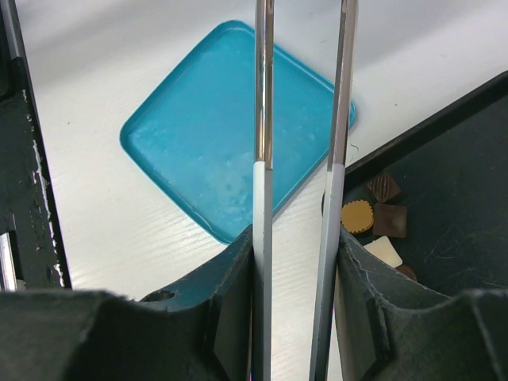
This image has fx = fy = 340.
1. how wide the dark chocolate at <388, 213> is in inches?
1.0 inches
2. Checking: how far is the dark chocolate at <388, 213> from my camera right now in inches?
11.4 inches
